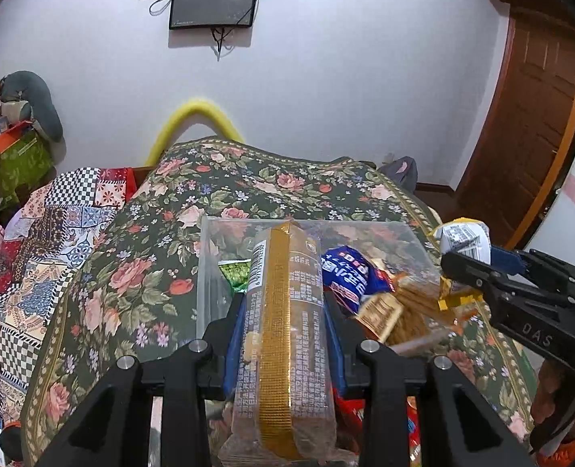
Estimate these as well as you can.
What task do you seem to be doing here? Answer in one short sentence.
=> I seem to be moving packaged snacks into or out of a clear bin.
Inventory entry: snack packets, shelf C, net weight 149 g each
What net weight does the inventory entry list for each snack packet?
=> 149 g
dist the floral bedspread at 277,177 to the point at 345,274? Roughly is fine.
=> roughly 366 mm
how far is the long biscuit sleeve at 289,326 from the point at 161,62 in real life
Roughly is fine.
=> roughly 1355 mm
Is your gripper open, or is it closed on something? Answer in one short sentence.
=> It is closed on a long packaged sleeve.
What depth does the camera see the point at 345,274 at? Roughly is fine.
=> roughly 213 mm
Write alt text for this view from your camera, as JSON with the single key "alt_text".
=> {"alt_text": "A black gripper holds a long clear-and-gold sleeve of biscuits over a clear bin of packaged items on a floral-covered surface, with a second robot arm at the right."}
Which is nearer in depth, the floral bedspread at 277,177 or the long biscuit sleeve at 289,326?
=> the long biscuit sleeve
